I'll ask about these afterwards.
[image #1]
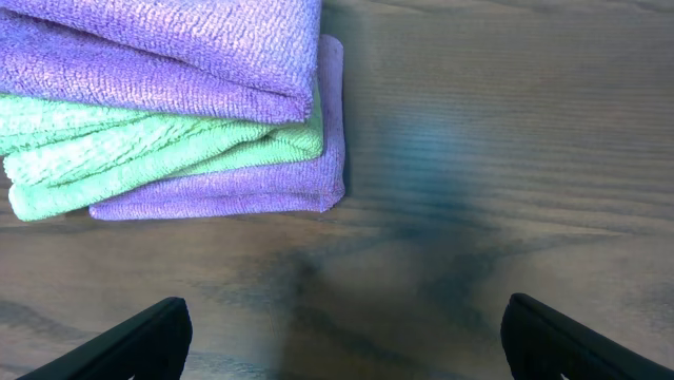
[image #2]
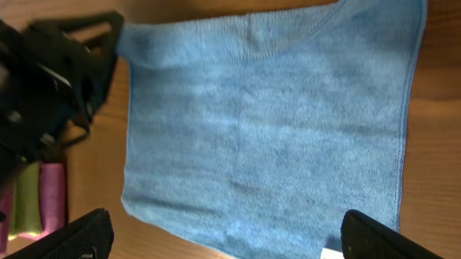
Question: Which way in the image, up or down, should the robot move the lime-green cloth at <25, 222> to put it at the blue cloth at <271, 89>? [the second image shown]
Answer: up

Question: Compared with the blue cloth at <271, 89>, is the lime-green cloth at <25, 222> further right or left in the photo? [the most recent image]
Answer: left

